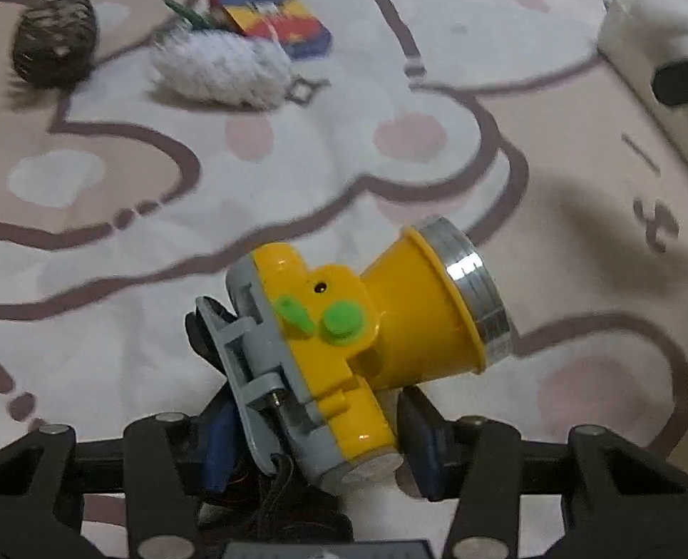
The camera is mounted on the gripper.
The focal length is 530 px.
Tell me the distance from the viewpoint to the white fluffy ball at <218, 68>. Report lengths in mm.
About 284 mm
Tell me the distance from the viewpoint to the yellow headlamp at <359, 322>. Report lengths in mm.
About 127 mm
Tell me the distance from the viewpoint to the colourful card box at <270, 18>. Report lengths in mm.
About 336 mm
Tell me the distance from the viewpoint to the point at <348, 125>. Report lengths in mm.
About 303 mm
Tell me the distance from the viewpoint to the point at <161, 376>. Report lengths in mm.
About 215 mm
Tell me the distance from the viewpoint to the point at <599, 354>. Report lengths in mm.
About 232 mm
